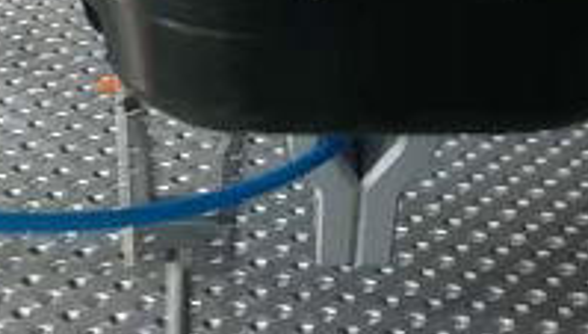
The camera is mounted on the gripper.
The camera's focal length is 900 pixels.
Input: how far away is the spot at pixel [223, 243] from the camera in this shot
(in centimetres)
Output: The depth is 25.6 centimetres.
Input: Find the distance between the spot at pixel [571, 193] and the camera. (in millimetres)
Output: I'd say 494 millimetres.
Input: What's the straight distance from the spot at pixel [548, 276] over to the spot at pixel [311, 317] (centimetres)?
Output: Looks like 12.3 centimetres.
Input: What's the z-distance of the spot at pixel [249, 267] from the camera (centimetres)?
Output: The depth is 41.5 centimetres.
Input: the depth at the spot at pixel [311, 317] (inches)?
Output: Estimated at 15.5 inches.
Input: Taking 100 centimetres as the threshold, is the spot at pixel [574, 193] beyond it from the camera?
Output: no
